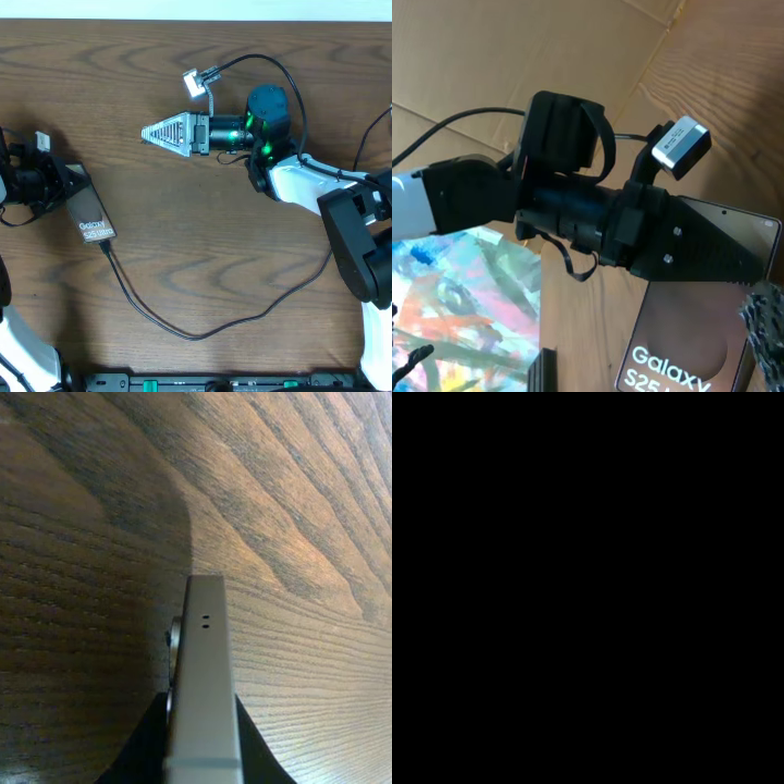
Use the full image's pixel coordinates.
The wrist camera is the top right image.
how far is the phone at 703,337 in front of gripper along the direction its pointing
11.9 cm.

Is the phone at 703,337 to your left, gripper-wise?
No.

